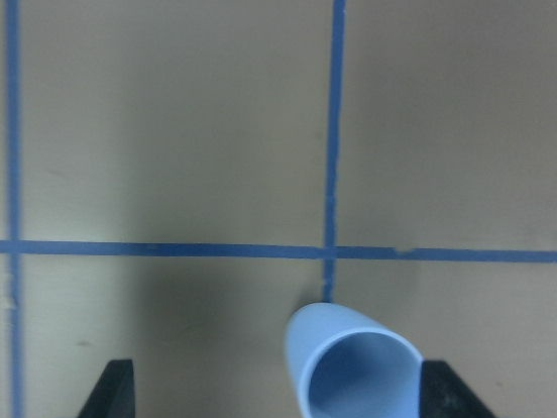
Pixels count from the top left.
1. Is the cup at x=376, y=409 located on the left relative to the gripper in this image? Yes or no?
No.
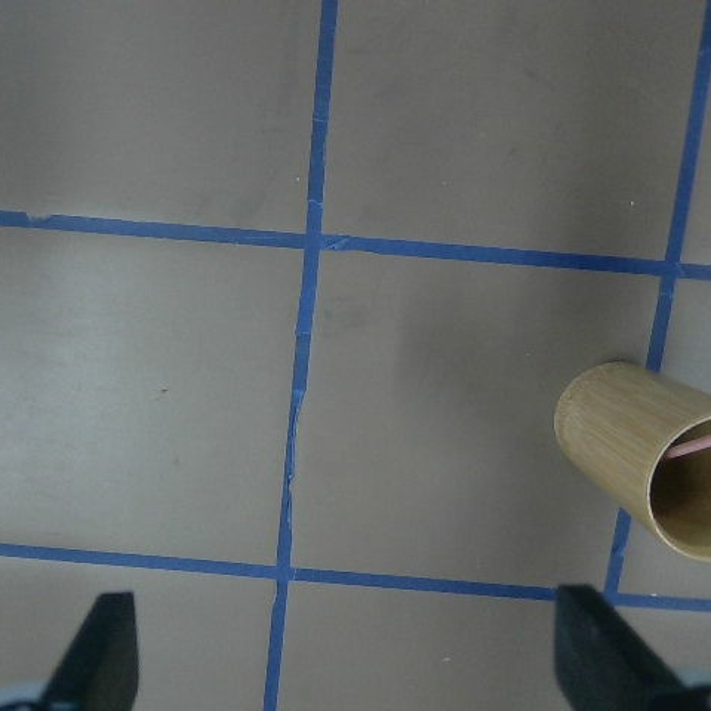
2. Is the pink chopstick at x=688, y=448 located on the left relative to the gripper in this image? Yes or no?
No.
